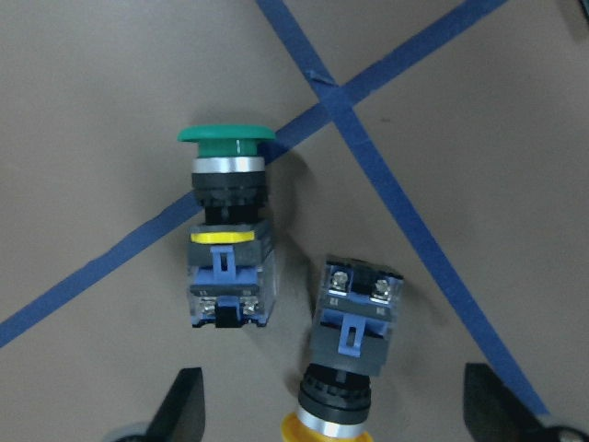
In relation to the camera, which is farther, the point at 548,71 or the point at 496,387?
the point at 548,71

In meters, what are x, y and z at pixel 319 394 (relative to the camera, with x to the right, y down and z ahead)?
(0.009, 0.066, 0.164)

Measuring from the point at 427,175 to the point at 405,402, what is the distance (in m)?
0.105

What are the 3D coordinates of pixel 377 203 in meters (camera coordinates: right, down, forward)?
(0.036, -0.009, 0.189)

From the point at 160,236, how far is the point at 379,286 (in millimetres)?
103

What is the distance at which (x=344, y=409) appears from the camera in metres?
0.163

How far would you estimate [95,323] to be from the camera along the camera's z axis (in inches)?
8.09

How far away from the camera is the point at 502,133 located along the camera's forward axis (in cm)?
18.1

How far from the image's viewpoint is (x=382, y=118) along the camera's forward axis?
0.185 metres

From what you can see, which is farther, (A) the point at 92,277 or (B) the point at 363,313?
(A) the point at 92,277

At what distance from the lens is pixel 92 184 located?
19.9 cm

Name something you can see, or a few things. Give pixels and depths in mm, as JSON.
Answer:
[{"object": "yellow-capped button", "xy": [347, 360], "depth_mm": 159}, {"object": "green-capped button", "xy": [228, 238], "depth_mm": 157}]

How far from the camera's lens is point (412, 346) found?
0.194 metres

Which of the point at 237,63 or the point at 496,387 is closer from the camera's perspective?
the point at 496,387

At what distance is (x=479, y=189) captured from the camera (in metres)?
0.185

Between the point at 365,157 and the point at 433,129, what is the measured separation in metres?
0.031

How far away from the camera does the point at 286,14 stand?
183 millimetres

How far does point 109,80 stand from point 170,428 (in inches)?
6.00
